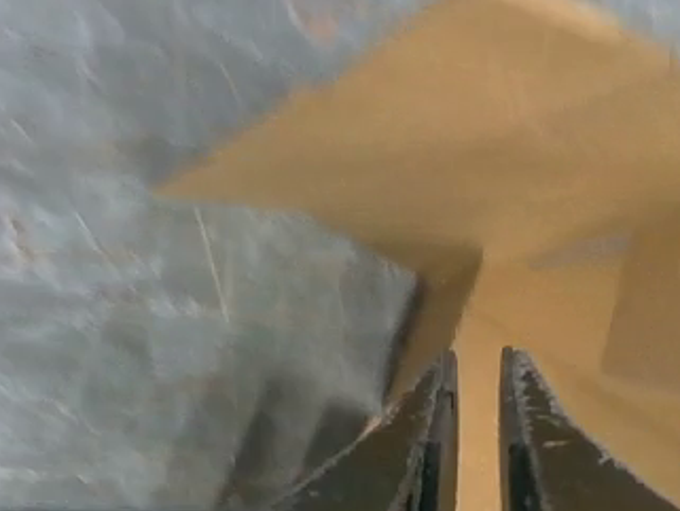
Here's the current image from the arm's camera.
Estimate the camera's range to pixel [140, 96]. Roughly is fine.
30 centimetres

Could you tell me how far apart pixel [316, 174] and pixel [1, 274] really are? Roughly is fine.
10 centimetres

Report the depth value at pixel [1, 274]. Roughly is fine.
27 centimetres

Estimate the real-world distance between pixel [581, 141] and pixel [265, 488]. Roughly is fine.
17 centimetres

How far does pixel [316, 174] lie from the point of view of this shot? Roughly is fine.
27 centimetres

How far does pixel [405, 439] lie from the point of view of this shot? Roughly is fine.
10 centimetres

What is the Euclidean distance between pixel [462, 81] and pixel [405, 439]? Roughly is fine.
11 centimetres

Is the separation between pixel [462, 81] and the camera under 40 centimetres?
yes

